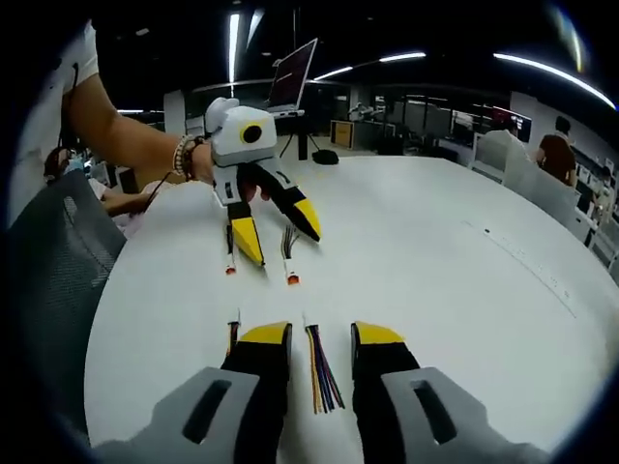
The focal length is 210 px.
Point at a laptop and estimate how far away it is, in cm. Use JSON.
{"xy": [291, 74], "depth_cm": 51.0}
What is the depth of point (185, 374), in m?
0.104
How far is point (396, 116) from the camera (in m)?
4.238
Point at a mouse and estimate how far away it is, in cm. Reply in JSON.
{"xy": [323, 157], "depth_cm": 55.7}
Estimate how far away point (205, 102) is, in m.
4.068
